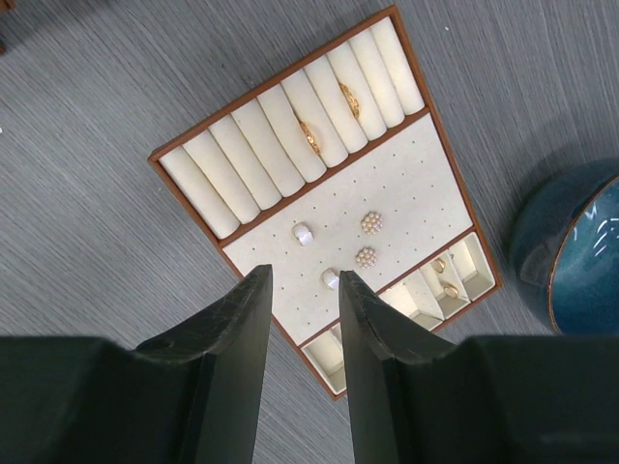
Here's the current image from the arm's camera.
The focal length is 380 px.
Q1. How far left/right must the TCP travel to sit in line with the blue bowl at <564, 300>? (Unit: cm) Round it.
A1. right 21 cm

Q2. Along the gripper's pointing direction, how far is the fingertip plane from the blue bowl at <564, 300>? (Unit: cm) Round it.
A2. around 7 cm

